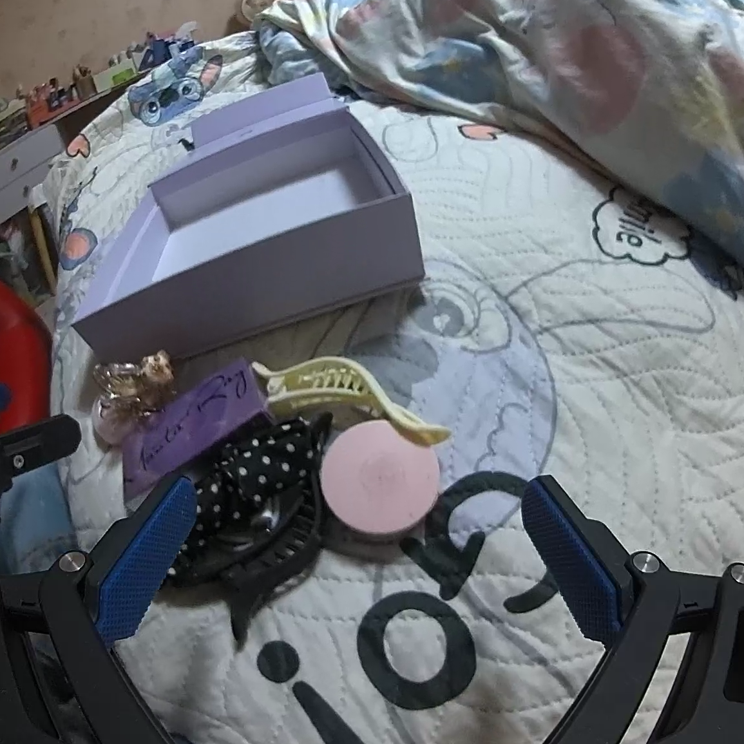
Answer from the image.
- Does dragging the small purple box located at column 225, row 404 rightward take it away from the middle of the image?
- No
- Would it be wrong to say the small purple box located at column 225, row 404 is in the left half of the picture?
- No
